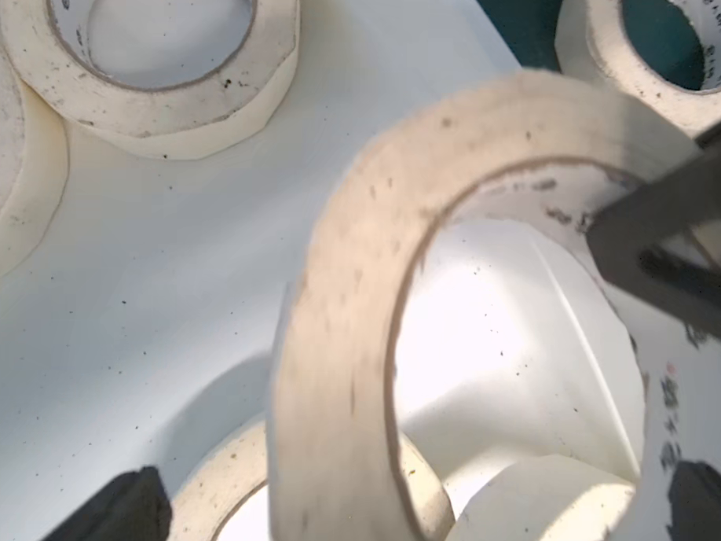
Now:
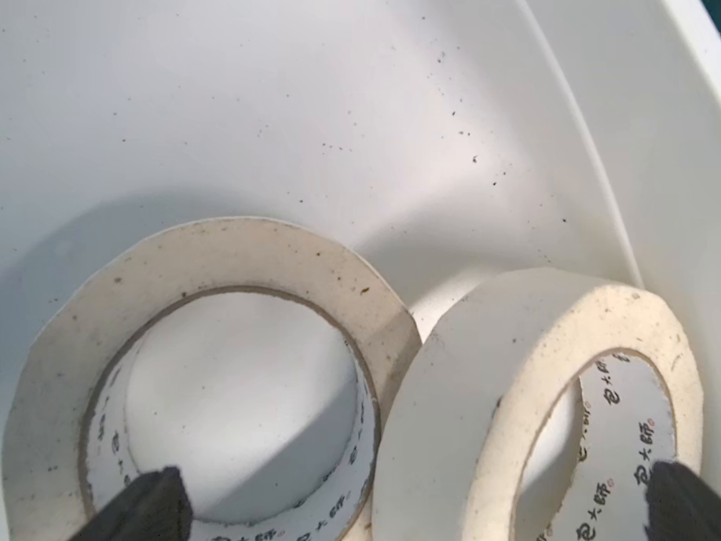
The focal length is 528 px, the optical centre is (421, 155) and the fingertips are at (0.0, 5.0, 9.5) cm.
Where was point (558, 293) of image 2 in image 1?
[562, 488]
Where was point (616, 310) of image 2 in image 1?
[609, 505]
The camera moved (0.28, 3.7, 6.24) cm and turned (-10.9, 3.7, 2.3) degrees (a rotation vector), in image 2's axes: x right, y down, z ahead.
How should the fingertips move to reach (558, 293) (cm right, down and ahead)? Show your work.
Same point in image 1: (562, 488)
Lens distortion: small, but non-square pixels can throw off triangulation
Depth: about 14.9 cm
Right of the camera: about 3.9 cm
Down from the camera: about 3.6 cm
From the fingertips = (right, down, depth) - fingertips = (3.9, 3.6, 14.9) - (0.0, 5.0, 9.5) = (3.9, -1.4, 5.4) cm
If I closed now, would that point be between the fingertips? no
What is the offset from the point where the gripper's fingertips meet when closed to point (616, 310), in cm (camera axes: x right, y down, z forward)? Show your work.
Same point in image 1: (609, 505)
Lens distortion: small, but non-square pixels can throw off triangulation
Depth: about 15.3 cm
Right of the camera: about 5.7 cm
Down from the camera: about 4.2 cm
From the fingertips = (right, down, depth) - fingertips = (5.7, 4.2, 15.3) - (0.0, 5.0, 9.5) = (5.7, -0.8, 5.8) cm
If I closed now, would that point be between the fingertips? no
